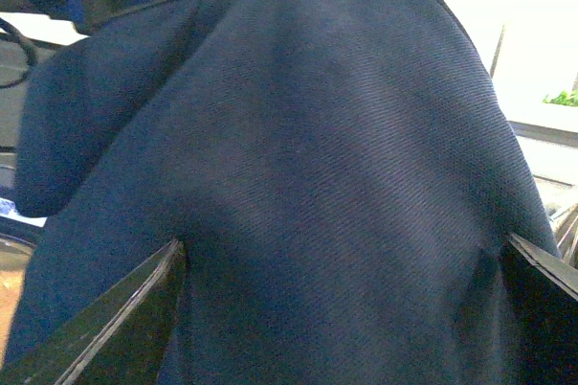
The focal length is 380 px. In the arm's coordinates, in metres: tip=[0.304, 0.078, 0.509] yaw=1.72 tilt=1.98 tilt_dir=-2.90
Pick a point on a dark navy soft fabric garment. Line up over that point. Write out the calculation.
Dark navy soft fabric garment: at (296, 119)
Going straight down, the gripper lands at: (331, 245)
Error right in the picture ≈ -0.017 m
Error up in the picture ≈ 0.001 m
Picture right, in the arm's axes = (cos(yaw), sin(yaw)) = (cos(1.72), sin(1.72)) = (-0.149, 0.989)
Picture up, in the arm's axes = (-sin(yaw), cos(yaw)) = (-0.989, -0.149)
Move = error right · picture right + error up · picture up = -0.017 · (-0.149, 0.989) + 0.001 · (-0.989, -0.149) = (0.002, -0.017) m
Target = tip + move = (0.304, 0.078) + (0.002, -0.017) = (0.306, 0.061) m
Distance to move = √(0.002² + (-0.017)²) = 0.017 m
Lined up before the move (within 0.02 m)? 0.017 < 0.02, so yes
